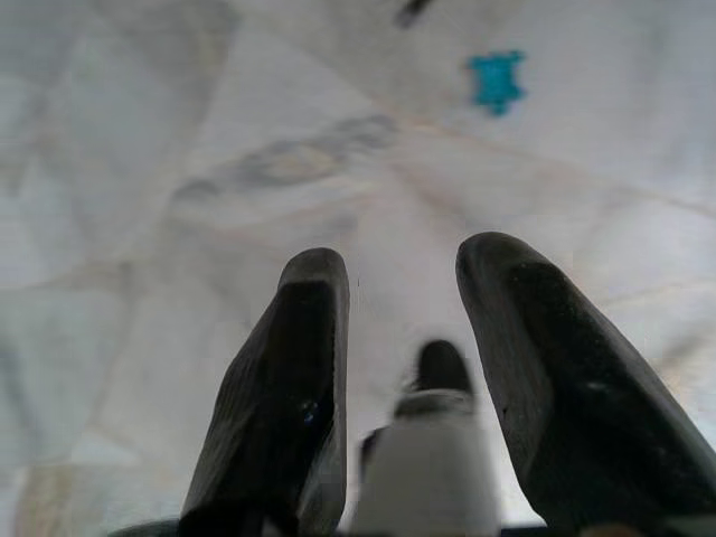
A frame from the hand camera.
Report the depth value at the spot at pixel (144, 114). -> 79.5 cm
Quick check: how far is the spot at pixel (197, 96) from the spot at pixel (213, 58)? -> 7.2 cm
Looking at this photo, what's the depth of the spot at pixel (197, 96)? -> 77.8 cm
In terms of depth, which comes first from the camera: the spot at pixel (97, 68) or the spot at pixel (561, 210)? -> the spot at pixel (561, 210)
